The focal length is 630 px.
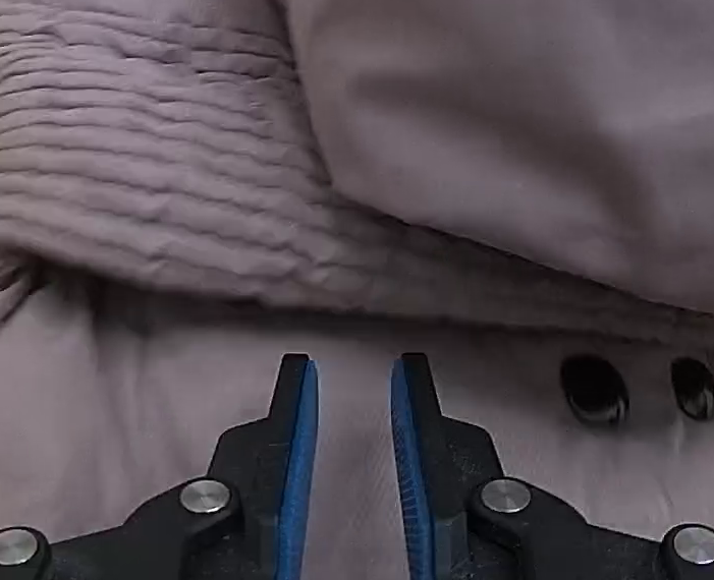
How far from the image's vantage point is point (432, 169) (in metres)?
0.122

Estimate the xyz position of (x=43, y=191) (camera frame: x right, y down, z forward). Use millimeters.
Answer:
(-67, -20, 121)

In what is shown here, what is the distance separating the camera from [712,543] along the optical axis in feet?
0.226

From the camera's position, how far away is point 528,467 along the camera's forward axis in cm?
15.1

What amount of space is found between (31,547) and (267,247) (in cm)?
8.0

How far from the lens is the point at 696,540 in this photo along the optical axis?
70 mm

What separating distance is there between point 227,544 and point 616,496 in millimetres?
117

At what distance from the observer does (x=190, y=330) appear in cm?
14.1

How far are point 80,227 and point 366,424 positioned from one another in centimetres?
7.7

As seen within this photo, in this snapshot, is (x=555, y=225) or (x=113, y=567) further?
(x=555, y=225)

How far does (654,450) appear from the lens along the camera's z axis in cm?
15.9

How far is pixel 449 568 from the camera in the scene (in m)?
0.073

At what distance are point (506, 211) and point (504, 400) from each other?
0.058 m

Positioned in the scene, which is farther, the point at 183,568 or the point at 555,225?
the point at 555,225

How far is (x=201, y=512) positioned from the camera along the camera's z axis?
0.077 m

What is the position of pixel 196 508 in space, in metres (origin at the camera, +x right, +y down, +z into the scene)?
(-0.021, 0.029, 0.078)
